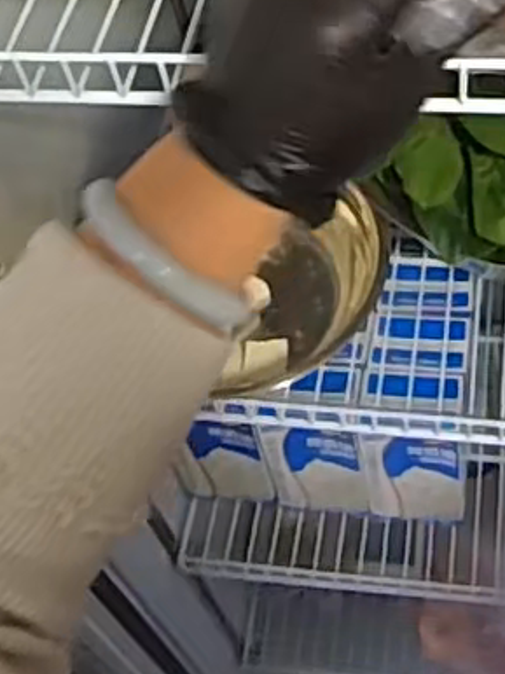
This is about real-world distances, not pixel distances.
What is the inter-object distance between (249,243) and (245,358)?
375mm

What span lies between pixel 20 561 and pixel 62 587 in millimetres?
22

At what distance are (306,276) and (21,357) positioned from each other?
43.5cm

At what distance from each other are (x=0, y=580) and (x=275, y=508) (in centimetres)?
70.4

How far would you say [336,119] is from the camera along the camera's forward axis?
0.36 meters

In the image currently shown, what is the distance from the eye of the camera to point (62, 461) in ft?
1.27

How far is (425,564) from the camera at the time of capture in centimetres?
103.8

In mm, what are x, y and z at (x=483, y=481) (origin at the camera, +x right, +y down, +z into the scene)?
(227, 140, 1044)

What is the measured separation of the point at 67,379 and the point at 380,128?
0.14 metres

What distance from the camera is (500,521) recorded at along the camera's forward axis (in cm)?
104.0

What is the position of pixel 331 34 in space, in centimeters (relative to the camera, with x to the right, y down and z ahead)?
(2.6, -10.1, 33.9)

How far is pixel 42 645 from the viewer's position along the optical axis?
0.41 meters

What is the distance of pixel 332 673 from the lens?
1.36m

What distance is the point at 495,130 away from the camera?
2.217ft

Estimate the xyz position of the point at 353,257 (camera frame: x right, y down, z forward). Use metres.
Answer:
(0.073, -0.057, 0.756)

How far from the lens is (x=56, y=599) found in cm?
40.4

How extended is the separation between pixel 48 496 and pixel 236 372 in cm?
38.1

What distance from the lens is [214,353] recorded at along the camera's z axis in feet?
1.35
